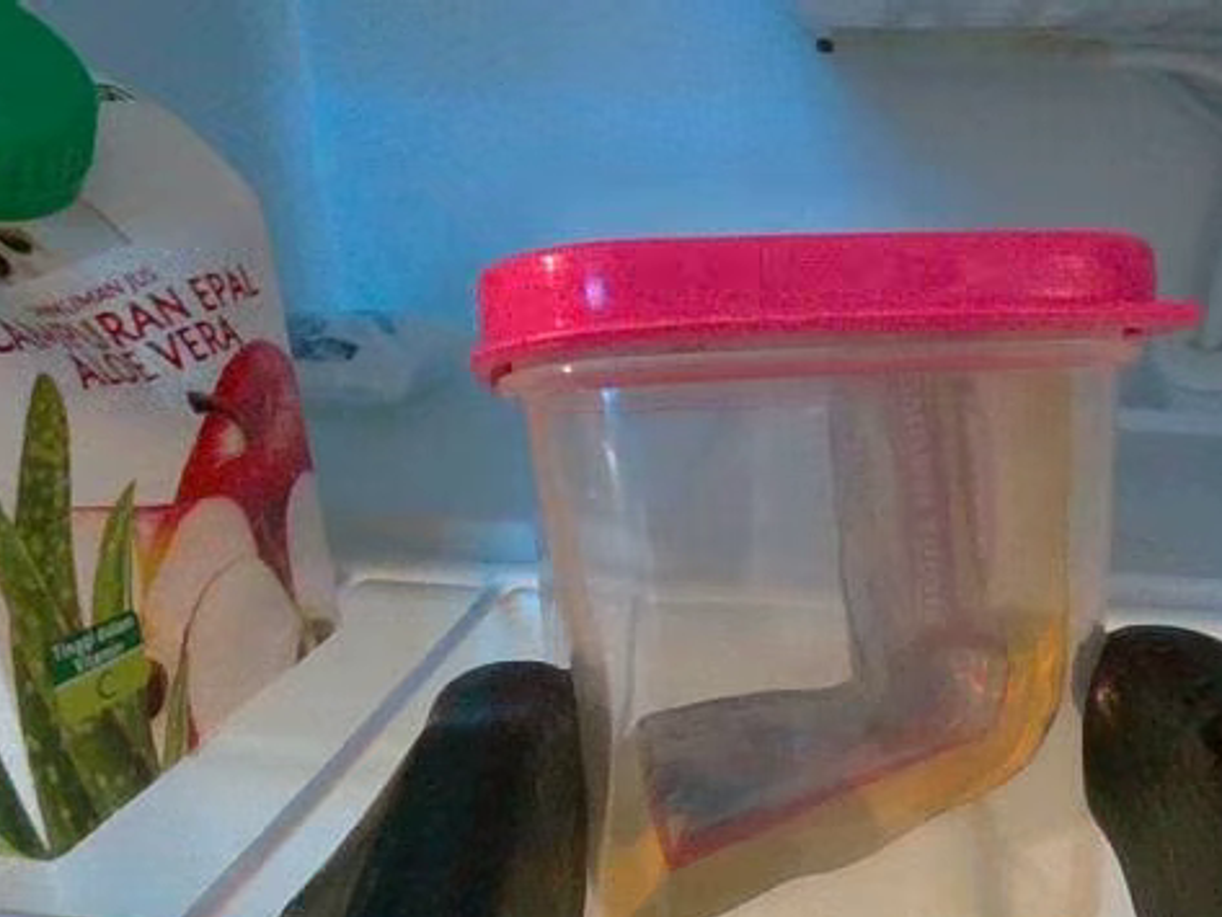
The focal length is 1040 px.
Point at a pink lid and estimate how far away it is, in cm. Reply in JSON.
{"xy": [693, 290], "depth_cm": 7.9}
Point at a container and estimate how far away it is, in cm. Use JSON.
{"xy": [820, 453], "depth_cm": 9.0}
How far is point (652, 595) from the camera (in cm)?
9.4
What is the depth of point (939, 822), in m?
0.10
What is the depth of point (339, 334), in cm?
32.3
